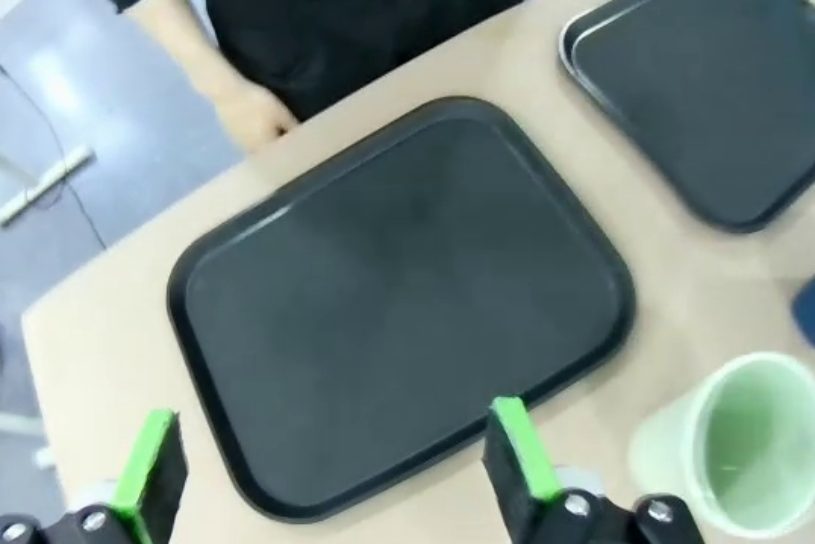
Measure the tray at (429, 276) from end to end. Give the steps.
Real size: about 34.3 cm
Opposite edges: (206, 413), (575, 198)
Apparent size = sqrt((575 - 206)^2 + (413 - 198)^2) = 427 px
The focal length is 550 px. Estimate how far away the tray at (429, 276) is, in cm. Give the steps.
Depth = focal length * real size / apparent size = 550 * 34.3 / 427 = 44.2 cm
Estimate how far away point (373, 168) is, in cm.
47.5
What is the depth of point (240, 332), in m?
0.455
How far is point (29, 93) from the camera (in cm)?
210.6
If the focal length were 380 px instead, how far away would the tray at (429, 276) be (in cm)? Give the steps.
Depth = focal length * real size / apparent size = 380 * 34.3 / 427 = 30.5 cm
